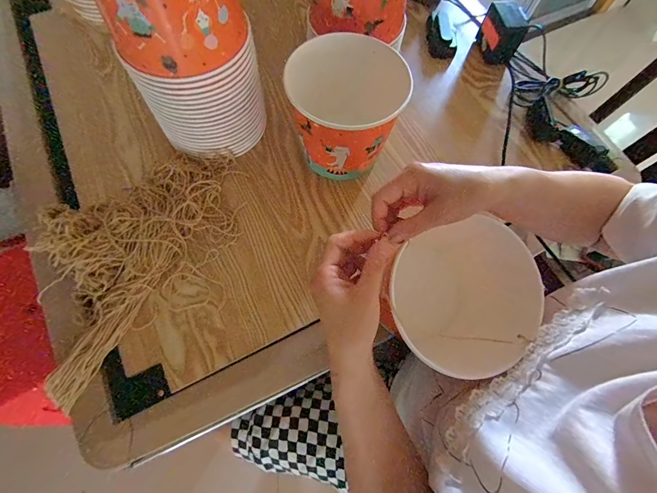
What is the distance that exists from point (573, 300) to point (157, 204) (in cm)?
51.4

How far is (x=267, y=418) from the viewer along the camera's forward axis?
51.8 centimetres

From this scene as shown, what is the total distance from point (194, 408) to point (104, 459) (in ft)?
0.34

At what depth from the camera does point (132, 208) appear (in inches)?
17.22

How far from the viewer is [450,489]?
254 mm

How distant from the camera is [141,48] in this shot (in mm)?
335

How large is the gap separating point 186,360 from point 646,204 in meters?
0.53

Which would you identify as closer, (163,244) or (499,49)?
(163,244)

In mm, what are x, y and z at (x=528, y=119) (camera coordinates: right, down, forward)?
(344, -218, 543)

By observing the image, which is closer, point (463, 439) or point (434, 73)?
point (463, 439)

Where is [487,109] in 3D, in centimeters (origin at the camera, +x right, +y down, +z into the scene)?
(28.8, -24.8, 57.4)

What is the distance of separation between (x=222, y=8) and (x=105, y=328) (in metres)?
0.39

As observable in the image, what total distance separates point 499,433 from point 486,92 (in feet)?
1.86

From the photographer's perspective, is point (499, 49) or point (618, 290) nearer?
point (618, 290)

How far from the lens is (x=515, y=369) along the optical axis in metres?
0.31

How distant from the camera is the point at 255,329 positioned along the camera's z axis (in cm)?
41.3

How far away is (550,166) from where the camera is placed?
53.7cm

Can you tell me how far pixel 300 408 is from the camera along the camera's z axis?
52.2 cm

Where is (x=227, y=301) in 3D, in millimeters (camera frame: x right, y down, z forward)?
(-135, 73, 422)

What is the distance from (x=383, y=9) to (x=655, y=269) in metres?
0.45

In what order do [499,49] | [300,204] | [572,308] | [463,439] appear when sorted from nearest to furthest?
[463,439] < [572,308] < [300,204] < [499,49]

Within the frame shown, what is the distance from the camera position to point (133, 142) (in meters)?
0.51

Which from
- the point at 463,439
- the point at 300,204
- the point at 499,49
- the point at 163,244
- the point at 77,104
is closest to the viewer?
the point at 463,439
